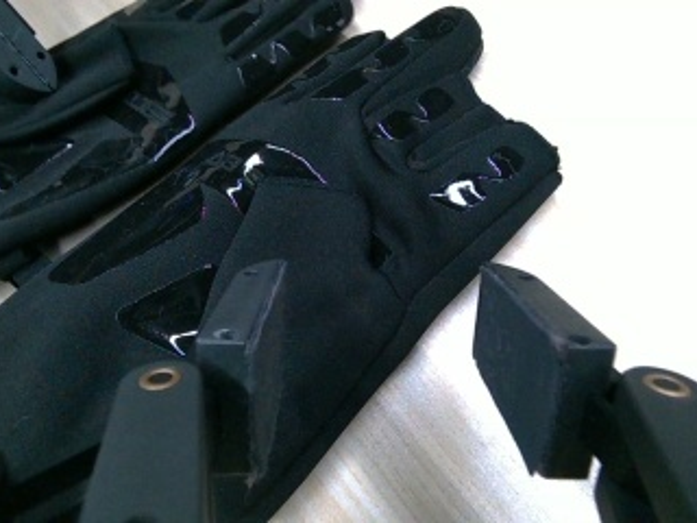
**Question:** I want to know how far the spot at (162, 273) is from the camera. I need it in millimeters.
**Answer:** 134 millimeters

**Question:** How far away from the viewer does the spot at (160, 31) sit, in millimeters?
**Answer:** 187 millimeters

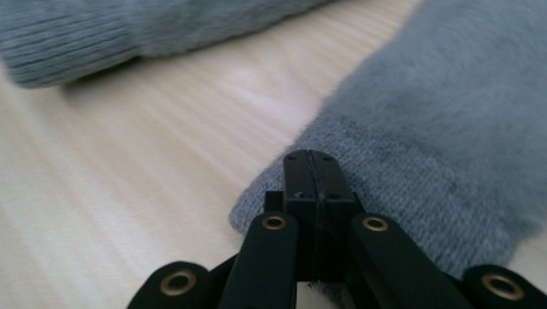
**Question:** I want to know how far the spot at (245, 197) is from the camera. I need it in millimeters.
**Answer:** 111 millimeters

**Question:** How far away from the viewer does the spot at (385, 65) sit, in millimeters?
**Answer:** 152 millimeters

